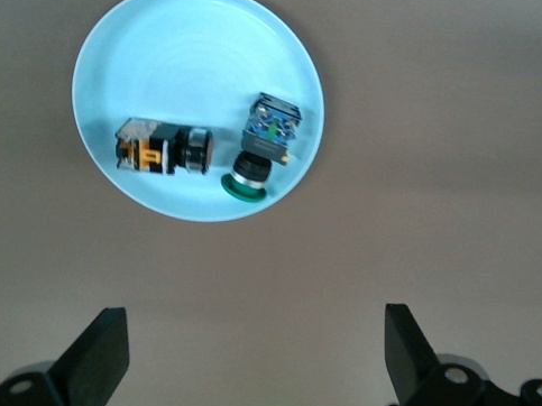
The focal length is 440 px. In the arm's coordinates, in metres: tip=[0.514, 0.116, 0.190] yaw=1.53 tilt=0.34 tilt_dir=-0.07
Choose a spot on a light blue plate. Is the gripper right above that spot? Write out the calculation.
Light blue plate: pixel (183, 56)
Going straight down, the gripper lands at: (273, 137)
Error right in the image ≈ -0.066 m
Error up in the image ≈ 0.054 m
Image right, in the arm's axes = (cos(yaw), sin(yaw)) = (cos(1.53), sin(1.53)) = (0.041, 0.999)
Image up, in the arm's axes = (-sin(yaw), cos(yaw)) = (-0.999, 0.041)
Move = error right · image right + error up · image up = -0.066 · (0.041, 0.999) + 0.054 · (-0.999, 0.041) = (-0.057, -0.064) m
Goal = tip + move = (0.514, 0.116) + (-0.057, -0.064) = (0.457, 0.052) m
Length of the move = √((-0.057)² + (-0.064)²) = 0.086 m
Lined up (within 0.02 m)? 0.086 ≥ 0.02, so no
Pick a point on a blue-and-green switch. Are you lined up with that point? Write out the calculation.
Blue-and-green switch: pixel (264, 145)
Going straight down, the gripper lands at: (273, 137)
Error right in the image ≈ -0.007 m
Error up in the image ≈ -0.005 m
Image right, in the arm's axes = (cos(yaw), sin(yaw)) = (cos(1.53), sin(1.53)) = (0.041, 0.999)
Image up, in the arm's axes = (-sin(yaw), cos(yaw)) = (-0.999, 0.041)
Move = error right · image right + error up · image up = -0.007 · (0.041, 0.999) + (-0.005) · (-0.999, 0.041) = (0.005, -0.007) m
Goal = tip + move = (0.514, 0.116) + (0.005, -0.007) = (0.519, 0.109) m
Length of the move = √(0.005² + (-0.007)²) = 0.009 m
Lined up (within 0.02 m)? 0.009 < 0.02, so yes
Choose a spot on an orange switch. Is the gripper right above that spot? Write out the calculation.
Orange switch: pixel (162, 149)
Going straight down, the gripper lands at: (273, 137)
Error right in the image ≈ -0.080 m
Error up in the image ≈ -0.005 m
Image right, in the arm's axes = (cos(yaw), sin(yaw)) = (cos(1.53), sin(1.53)) = (0.041, 0.999)
Image up, in the arm's axes = (-sin(yaw), cos(yaw)) = (-0.999, 0.041)
Move = error right · image right + error up · image up = -0.080 · (0.041, 0.999) + (-0.005) · (-0.999, 0.041) = (0.002, -0.080) m
Goal = tip + move = (0.514, 0.116) + (0.002, -0.080) = (0.516, 0.036) m
Length of the move = √(0.002² + (-0.080)²) = 0.080 m
Lined up (within 0.02 m)? 0.080 ≥ 0.02, so no
